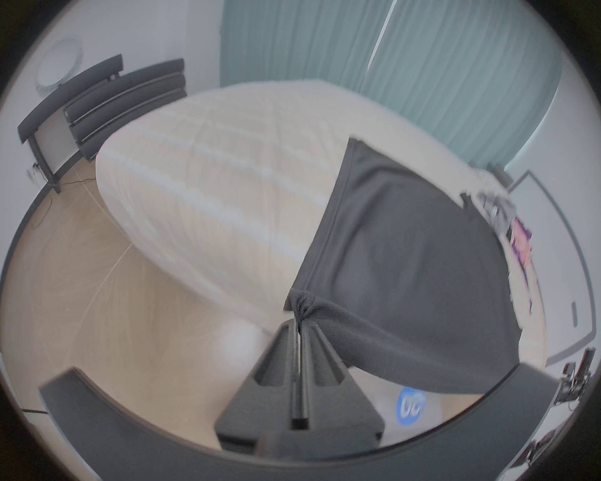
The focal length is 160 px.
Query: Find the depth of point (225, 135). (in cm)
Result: 23.1 centimetres
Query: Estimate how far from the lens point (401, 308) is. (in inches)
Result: 5.3 inches
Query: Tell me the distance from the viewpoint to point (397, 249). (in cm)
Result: 17.0 centimetres
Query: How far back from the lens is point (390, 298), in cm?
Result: 13.9 centimetres
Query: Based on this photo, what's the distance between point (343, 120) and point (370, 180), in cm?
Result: 29.4 centimetres
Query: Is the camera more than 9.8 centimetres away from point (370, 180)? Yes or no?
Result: yes
